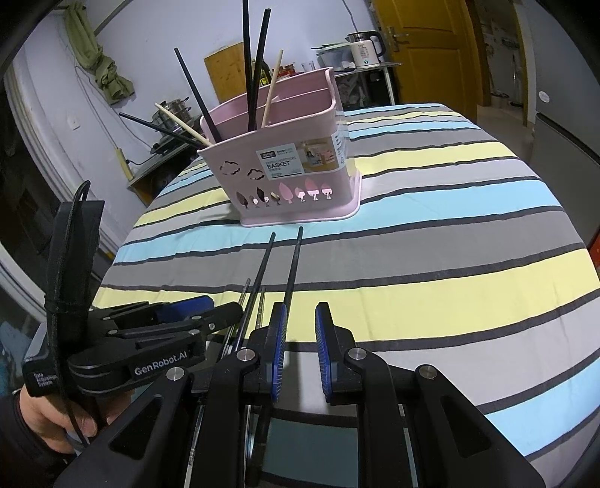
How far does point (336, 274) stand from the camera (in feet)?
0.613

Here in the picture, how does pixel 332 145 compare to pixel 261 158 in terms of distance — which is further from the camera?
pixel 261 158

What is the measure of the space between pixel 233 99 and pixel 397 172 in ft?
0.727

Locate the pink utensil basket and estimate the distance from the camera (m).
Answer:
(292, 176), 0.208 m

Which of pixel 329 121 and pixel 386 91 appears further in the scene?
pixel 386 91

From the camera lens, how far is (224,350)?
0.172m

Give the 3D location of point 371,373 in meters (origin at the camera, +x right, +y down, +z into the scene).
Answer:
(0.024, 0.040, 0.065)

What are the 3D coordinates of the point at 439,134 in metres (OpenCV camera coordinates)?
(0.215, -0.178, 0.271)

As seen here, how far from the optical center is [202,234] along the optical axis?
0.971 ft

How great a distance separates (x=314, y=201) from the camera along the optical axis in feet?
0.742

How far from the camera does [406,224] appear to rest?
0.629 feet

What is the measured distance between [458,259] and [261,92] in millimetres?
269

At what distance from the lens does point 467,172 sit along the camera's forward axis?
0.202 metres

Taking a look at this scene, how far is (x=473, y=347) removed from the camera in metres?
0.109

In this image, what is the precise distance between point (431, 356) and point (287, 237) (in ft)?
0.560

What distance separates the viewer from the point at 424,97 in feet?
3.815

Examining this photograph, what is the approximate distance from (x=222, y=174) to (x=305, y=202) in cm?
9.3

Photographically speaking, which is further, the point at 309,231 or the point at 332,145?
the point at 309,231
